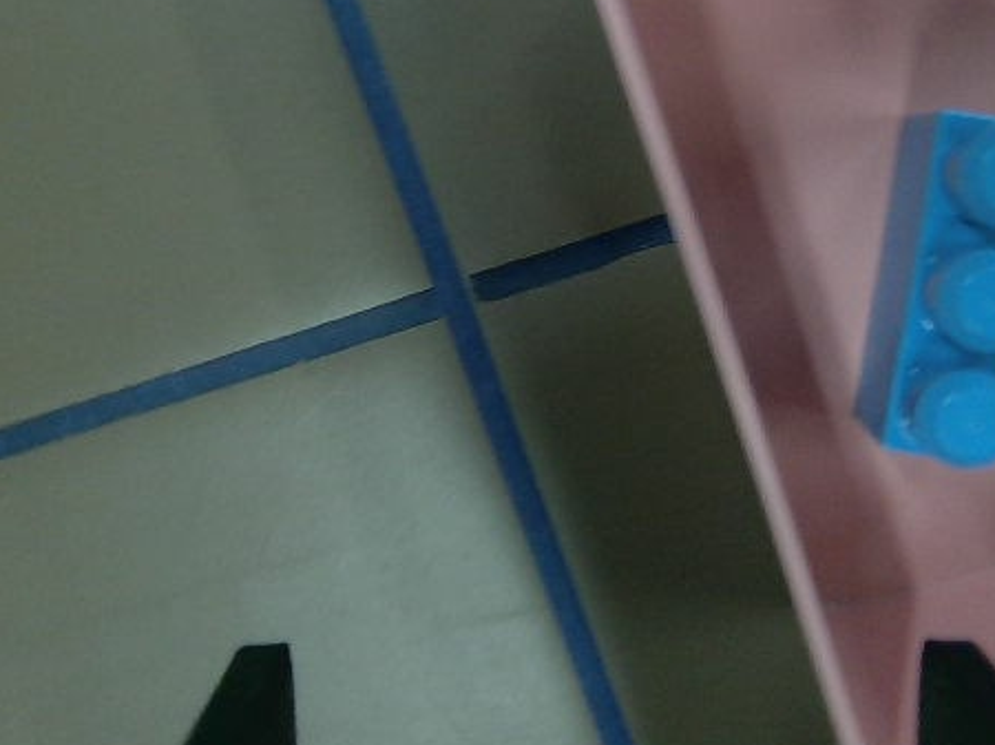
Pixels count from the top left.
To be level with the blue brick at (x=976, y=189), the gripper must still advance 13.0cm.
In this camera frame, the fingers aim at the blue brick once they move up.
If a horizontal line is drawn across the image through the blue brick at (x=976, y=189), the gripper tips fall below it.
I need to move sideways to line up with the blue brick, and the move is 11.0cm right.
